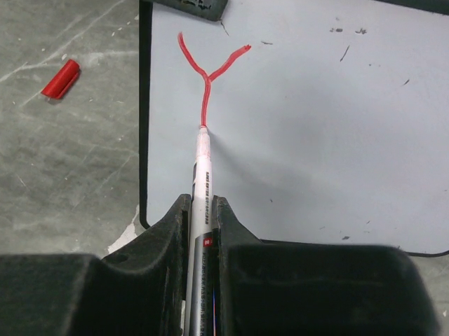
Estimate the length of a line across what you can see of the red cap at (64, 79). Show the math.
True span ≈ 4.2 cm
Opposite edges: (48, 97), (78, 64)
Span in the image = sqrt((78 - 48)^2 + (97 - 64)^2) = 45 px
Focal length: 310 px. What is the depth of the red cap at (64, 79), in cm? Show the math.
Depth = focal length * true span / span in the image = 310 * 4.2 / 45 = 28.9 cm
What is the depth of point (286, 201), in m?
0.240
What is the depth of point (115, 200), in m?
0.283
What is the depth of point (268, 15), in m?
0.145
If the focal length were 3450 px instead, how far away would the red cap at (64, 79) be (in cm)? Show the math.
Depth = focal length * true span / span in the image = 3450 * 4.2 / 45 = 322.0 cm
